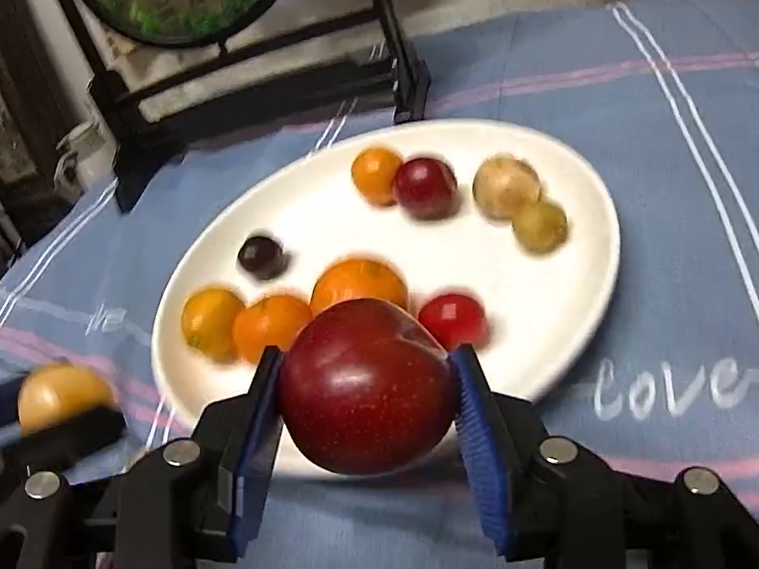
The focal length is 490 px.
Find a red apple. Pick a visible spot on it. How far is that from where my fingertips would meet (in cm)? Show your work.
Where the fingertips would meet: at (376, 369), depth ≈ 12.9 cm
Red apple: at (367, 386), depth ≈ 9.7 cm
Forward = object depth − fingertip depth = 9.7 − 12.9 = -3.2 cm
Right of the fingertips ≈ -0.2 cm
Down from the fingertips ≈ -0.5 cm
Total distance = √(forward² + right² + down²) = √((-3.2)² + (-0.2)² + (-0.5)²) = 3.2 cm
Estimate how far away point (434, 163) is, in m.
0.285
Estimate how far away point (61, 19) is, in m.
1.244
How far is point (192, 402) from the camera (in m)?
0.210
